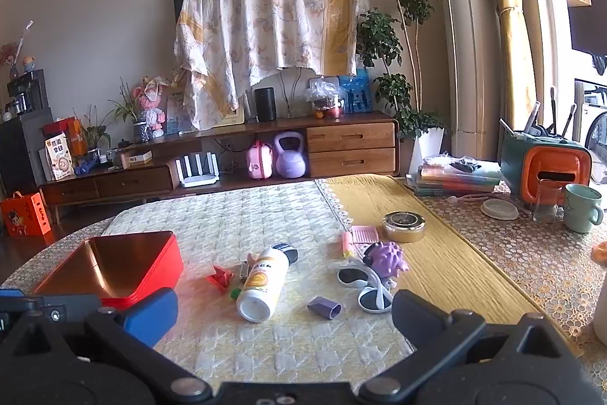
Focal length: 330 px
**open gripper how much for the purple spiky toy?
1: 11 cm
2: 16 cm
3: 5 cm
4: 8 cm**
3

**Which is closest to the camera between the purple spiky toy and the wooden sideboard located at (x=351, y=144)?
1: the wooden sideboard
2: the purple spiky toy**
2

